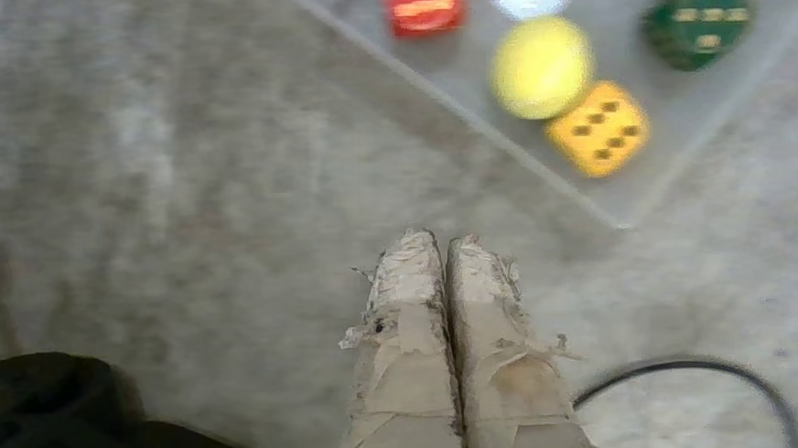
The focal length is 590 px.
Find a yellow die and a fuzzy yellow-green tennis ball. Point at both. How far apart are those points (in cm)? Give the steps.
Yellow die: pixel (598, 133), depth: about 38.4 cm
Fuzzy yellow-green tennis ball: pixel (541, 74), depth: about 36.8 cm
Gap across the image: about 5.3 cm
Depth gap = 38.4 - 36.8 = 1.6 cm
Straight-line distance = sqrt(gap across the image^2 + depth gap^2) = sqrt(5.3^2 + 1.6^2) = 5.5 cm
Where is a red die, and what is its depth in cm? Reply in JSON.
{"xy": [415, 5], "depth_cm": 37.3}
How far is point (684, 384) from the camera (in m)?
0.482
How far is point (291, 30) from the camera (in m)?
0.426
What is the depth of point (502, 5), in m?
0.412
